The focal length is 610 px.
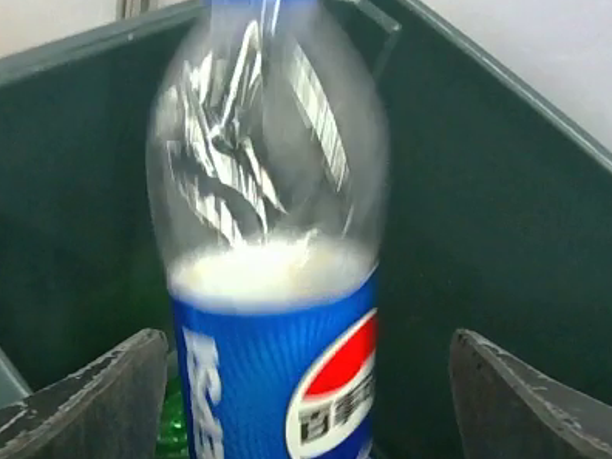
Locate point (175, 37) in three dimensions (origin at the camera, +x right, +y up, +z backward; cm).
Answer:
(-5.5, 8.0, -26.0)

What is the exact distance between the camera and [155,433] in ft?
0.45

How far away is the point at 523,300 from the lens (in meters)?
0.35

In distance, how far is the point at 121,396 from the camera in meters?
0.11

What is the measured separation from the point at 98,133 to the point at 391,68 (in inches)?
6.60

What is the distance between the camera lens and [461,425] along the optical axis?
0.14 metres

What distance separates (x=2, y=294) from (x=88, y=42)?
123 millimetres

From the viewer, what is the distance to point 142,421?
127 millimetres

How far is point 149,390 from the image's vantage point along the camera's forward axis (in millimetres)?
133

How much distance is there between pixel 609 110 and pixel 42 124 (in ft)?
0.90

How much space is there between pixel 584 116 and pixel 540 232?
0.07 m

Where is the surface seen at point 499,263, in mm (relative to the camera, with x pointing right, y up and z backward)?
(115, -20, -355)

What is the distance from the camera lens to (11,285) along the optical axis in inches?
10.89

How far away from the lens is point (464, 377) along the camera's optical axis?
134 mm

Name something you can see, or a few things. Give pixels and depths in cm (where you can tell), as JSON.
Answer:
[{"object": "bin", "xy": [558, 249], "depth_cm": 32.6}, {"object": "blue-labelled bottle", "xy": [272, 405]}, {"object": "blurred Pepsi bottle", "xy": [266, 203]}]

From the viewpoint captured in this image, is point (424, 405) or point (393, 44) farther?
point (424, 405)

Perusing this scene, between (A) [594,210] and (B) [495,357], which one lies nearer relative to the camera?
(B) [495,357]
